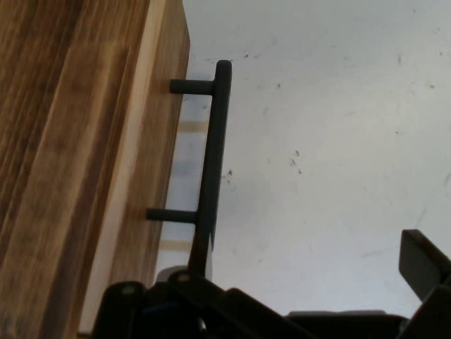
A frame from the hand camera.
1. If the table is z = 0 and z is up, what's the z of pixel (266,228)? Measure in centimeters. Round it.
0 centimeters
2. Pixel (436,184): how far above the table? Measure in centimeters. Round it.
0 centimeters
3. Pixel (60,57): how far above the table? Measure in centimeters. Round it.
14 centimeters
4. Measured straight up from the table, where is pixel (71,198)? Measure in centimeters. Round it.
14 centimeters
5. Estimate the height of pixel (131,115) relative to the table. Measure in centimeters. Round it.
13 centimeters
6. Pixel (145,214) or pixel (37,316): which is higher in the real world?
pixel (37,316)
